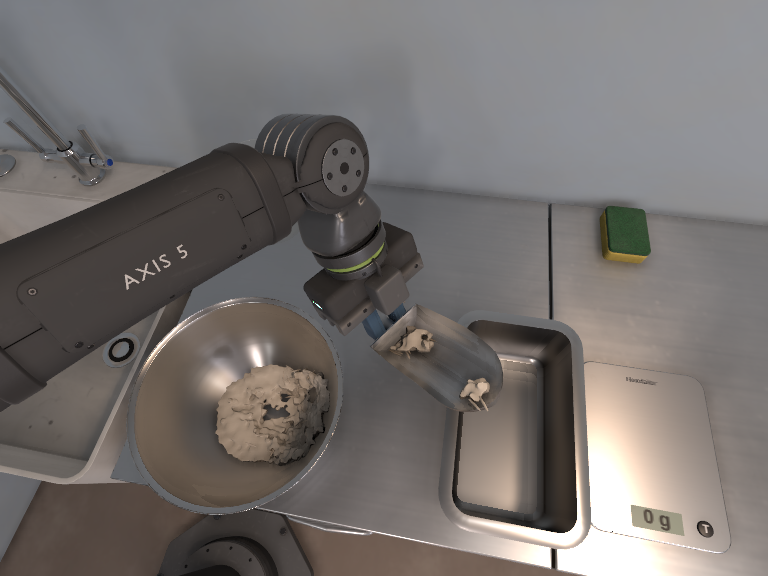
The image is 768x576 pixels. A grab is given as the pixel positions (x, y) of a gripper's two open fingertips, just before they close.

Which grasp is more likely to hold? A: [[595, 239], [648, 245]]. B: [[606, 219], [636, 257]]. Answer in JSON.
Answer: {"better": "A", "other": "too_narrow"}

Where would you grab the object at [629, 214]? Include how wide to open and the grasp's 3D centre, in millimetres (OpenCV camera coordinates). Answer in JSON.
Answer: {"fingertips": [[595, 252], [651, 259]], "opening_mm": 90, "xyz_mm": [405, -55, 705]}

